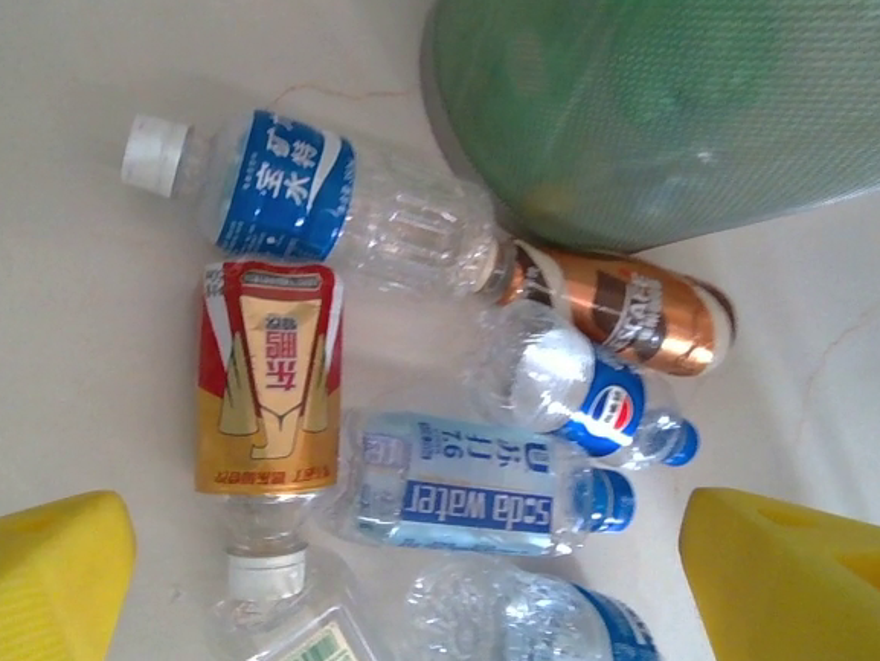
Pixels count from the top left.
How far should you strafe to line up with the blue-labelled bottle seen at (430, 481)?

1.2 cm to the right

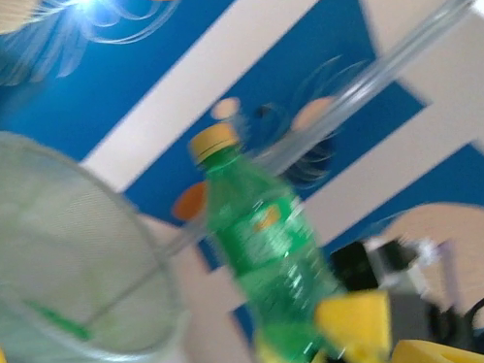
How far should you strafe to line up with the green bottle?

3.9 cm to the right

